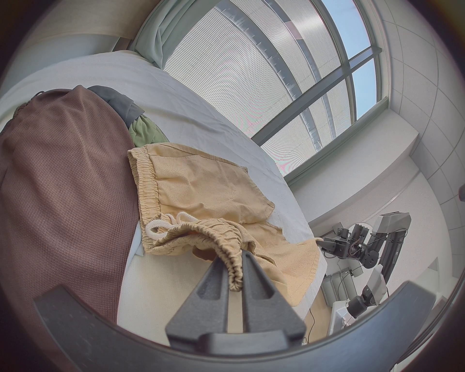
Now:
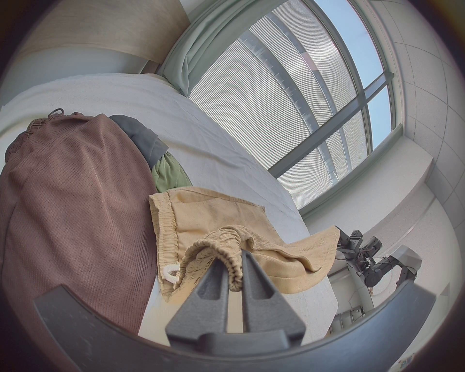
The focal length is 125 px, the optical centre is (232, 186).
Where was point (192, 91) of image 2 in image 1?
[166, 62]
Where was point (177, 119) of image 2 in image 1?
[152, 89]
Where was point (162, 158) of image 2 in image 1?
[138, 118]
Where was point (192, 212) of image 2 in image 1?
[170, 164]
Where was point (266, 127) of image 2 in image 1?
[247, 94]
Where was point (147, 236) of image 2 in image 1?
[127, 185]
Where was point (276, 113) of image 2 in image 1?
[256, 80]
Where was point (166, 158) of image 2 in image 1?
[142, 118]
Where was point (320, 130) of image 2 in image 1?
[303, 97]
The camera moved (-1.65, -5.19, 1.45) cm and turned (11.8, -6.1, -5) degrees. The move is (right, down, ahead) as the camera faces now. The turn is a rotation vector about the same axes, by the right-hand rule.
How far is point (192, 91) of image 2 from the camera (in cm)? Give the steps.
In image 1: (166, 62)
Lens distortion: too large to triangulate
Depth ~ 86.9 cm
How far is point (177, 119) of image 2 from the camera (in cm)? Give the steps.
In image 1: (152, 89)
Lens distortion: too large to triangulate
Depth ~ 46.7 cm
